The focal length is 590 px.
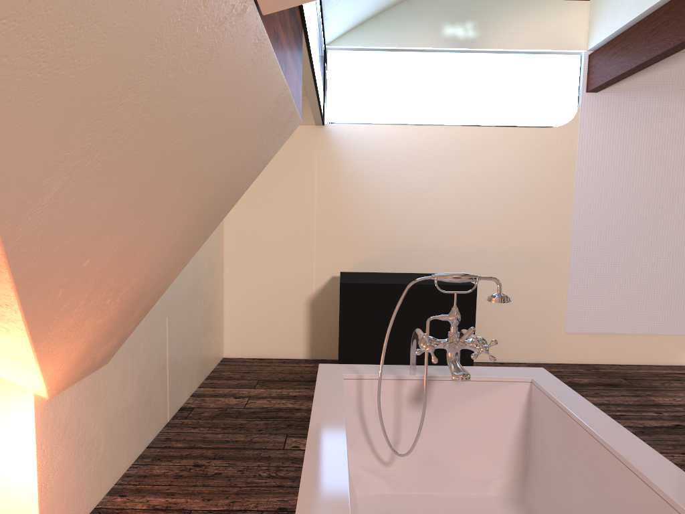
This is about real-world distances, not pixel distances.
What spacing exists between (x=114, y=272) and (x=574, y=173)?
4.14 m

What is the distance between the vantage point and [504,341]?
4.93 m

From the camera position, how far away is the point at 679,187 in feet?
15.7

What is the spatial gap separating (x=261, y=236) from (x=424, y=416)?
326cm

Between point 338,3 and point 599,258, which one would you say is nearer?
point 338,3

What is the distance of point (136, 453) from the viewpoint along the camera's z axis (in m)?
2.88

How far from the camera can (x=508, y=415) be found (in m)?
1.97

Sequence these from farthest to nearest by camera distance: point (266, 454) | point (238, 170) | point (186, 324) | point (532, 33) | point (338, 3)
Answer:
point (532, 33) > point (338, 3) > point (186, 324) > point (266, 454) > point (238, 170)

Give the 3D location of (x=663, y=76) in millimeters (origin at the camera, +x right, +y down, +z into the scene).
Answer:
(2546, -1619, 4706)

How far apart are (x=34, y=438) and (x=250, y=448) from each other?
51.0 inches

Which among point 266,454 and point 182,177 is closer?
point 182,177

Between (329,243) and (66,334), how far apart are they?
3.34 m

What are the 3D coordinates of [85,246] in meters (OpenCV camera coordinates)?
(-0.52, -0.07, 1.21)

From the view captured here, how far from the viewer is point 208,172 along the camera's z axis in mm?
1643

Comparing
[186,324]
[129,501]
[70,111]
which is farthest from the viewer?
[186,324]

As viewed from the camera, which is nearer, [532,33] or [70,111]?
[70,111]

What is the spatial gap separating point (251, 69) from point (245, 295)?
3.64 metres

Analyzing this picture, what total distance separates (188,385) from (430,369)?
2.22 m

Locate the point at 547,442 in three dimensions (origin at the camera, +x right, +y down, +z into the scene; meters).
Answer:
(0.62, 0.49, 1.80)

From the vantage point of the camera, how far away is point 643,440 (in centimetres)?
324

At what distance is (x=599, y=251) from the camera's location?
15.9ft

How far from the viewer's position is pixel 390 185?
478cm

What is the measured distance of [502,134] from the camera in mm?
4745
